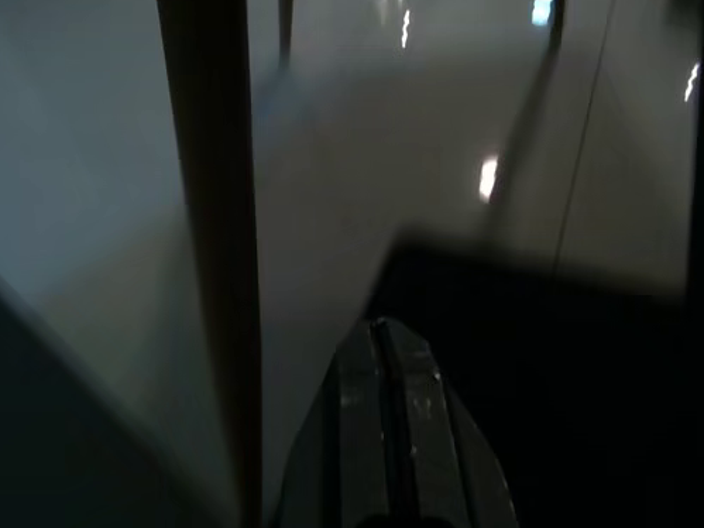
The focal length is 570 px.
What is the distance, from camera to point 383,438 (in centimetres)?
7.7

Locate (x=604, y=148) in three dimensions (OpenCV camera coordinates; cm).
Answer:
(40.8, -18.6, 91.6)

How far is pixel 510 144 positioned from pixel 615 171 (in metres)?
0.17

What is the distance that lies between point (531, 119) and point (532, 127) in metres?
0.01

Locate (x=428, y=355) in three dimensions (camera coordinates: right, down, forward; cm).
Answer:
(1.3, 1.5, 9.4)

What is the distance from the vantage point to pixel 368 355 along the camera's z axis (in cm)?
9.4

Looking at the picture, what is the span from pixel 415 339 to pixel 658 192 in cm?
93.3

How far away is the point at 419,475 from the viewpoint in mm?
71

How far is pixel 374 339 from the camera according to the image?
0.10 meters

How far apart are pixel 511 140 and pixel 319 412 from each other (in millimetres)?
901

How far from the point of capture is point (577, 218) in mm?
898

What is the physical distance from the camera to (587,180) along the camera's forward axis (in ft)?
2.99

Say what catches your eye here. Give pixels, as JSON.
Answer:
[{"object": "table leg", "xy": [212, 216]}]

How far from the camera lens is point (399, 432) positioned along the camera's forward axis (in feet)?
0.25

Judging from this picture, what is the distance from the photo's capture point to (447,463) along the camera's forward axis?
73 mm
